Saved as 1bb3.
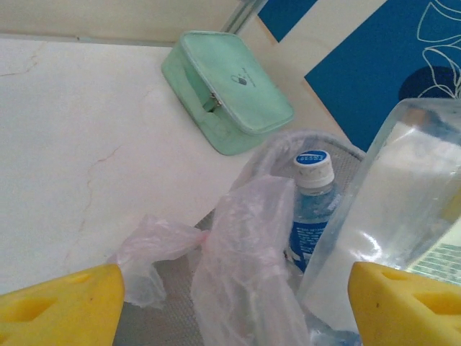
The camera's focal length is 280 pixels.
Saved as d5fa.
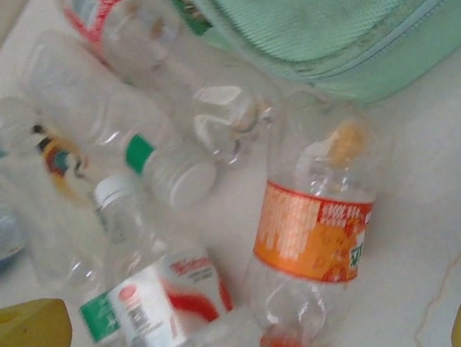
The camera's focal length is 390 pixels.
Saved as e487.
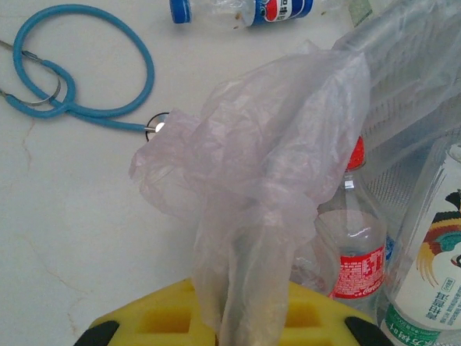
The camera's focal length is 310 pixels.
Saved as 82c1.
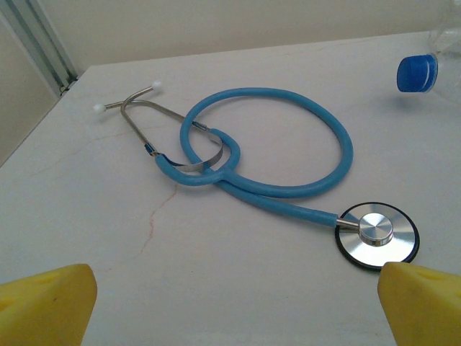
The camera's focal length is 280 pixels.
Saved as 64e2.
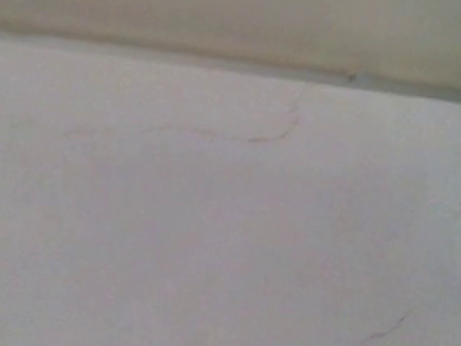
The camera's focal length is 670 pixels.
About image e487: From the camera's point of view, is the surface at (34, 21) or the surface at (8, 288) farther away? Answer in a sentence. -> Comparing the surface at (8, 288) with the surface at (34, 21), the object at greater depth is the surface at (34, 21).
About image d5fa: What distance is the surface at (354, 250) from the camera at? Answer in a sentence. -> The camera sees the surface at (354, 250) at a depth of 0.185 meters.
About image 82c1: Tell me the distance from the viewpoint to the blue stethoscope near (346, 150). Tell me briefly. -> The depth of the blue stethoscope near (346, 150) is 0.226 meters.
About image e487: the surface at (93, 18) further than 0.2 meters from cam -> yes
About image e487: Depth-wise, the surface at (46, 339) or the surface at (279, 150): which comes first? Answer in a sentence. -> Weighing the surface at (46, 339) against the surface at (279, 150) for camera distance, the nearer is the surface at (279, 150).
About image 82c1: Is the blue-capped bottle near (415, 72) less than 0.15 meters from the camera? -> no
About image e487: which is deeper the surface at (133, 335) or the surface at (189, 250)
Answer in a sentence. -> When the surface at (133, 335) and the surface at (189, 250) are compared by camera distance, the farther is the surface at (189, 250).
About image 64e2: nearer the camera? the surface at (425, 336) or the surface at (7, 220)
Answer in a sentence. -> From the camera's viewpoint, the closer of the surface at (425, 336) and the surface at (7, 220) is the surface at (7, 220).
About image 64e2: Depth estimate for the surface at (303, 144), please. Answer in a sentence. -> Relative to the camera, the surface at (303, 144) sits at a depth of 0.542 meters.
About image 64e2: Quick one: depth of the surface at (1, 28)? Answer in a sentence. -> In camera coordinates, the surface at (1, 28) has a depth of 0.479 meters.
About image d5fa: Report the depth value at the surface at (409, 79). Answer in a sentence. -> The distance from the camera to the surface at (409, 79) comes out to 0.198 meters.
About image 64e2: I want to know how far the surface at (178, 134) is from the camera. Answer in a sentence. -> Measured from the camera, the surface at (178, 134) is 0.484 meters away.
